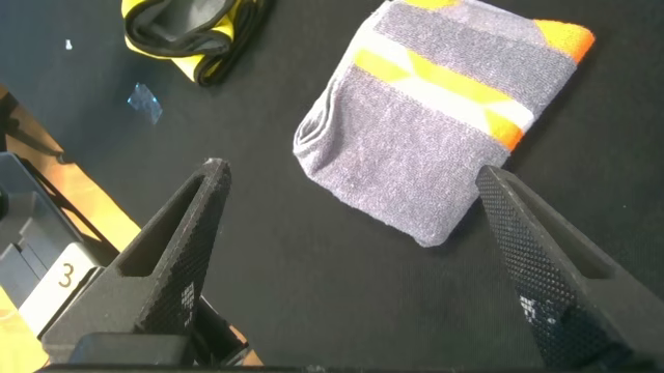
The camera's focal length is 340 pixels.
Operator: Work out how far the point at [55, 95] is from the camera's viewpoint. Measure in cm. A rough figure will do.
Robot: Roughly 51 centimeters.
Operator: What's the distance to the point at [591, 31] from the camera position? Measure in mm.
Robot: It's about 269 millimeters away.
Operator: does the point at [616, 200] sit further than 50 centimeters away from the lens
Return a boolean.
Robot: False
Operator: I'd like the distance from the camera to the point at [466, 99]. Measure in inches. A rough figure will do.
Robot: Roughly 11 inches from the viewpoint.
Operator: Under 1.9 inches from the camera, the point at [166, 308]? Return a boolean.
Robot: False
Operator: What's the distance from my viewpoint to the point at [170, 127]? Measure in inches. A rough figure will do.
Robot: Roughly 17 inches from the viewpoint.
